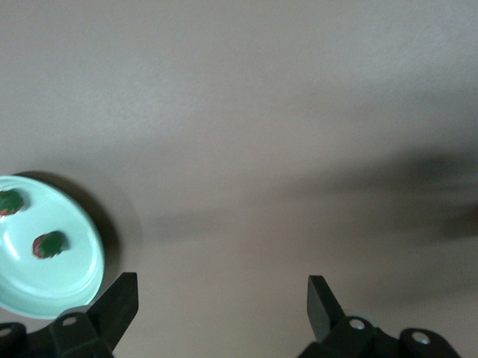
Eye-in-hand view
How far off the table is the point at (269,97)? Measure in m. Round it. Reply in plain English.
It's 0.00 meters up.

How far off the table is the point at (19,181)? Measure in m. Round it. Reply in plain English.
It's 0.02 meters up.

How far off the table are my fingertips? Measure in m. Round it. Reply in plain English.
The tips are 0.18 meters up.

